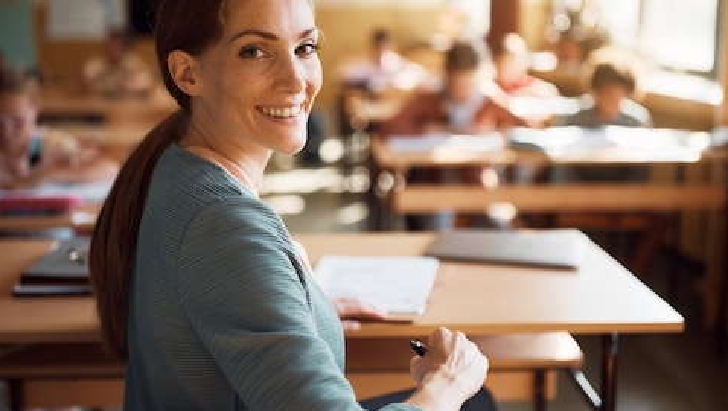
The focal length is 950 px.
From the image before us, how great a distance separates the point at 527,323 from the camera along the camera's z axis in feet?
5.41

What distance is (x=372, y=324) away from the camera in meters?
1.63

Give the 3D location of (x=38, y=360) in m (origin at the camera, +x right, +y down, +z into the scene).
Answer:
(-0.66, 0.32, 1.94)

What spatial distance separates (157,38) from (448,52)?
10.4 ft

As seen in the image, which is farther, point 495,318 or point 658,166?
point 658,166

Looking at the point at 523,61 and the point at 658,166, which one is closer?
the point at 658,166

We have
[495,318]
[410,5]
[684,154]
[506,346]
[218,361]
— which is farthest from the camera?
[410,5]

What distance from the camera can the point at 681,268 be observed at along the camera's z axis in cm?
477

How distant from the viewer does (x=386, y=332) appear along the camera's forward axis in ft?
5.35

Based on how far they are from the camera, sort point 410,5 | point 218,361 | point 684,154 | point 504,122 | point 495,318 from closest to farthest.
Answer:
point 218,361 < point 495,318 < point 684,154 < point 504,122 < point 410,5

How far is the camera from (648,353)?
3.53 m

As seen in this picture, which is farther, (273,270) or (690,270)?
(690,270)

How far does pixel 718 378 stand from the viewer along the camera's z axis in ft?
10.8

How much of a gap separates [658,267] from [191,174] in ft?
13.1

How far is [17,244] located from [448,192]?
5.44 feet

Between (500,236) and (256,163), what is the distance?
977 millimetres

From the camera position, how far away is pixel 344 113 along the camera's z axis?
7.01 meters

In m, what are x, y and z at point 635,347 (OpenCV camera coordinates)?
(1.03, 0.54, 3.60)

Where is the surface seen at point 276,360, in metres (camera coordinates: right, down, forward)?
(-0.09, 0.16, 0.99)

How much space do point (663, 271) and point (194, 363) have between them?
395 cm

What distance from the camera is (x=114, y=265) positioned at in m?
1.34

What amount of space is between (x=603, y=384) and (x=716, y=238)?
2.30m

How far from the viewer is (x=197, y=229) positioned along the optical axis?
1.10m
